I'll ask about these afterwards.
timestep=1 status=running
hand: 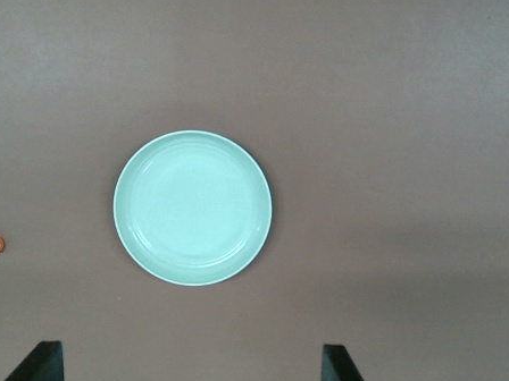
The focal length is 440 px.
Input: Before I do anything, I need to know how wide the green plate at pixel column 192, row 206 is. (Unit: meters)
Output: 0.200 m.
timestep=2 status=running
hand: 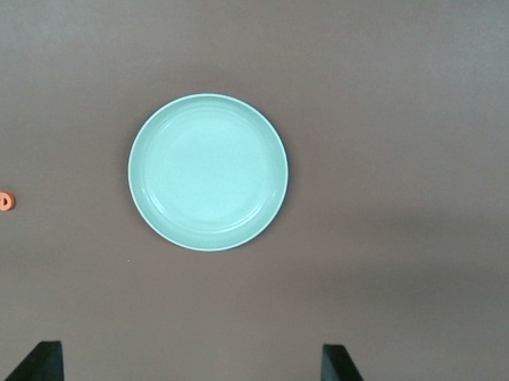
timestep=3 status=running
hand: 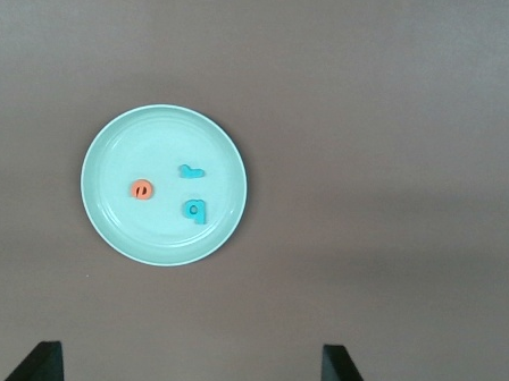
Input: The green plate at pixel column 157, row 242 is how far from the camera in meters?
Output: 0.562 m.
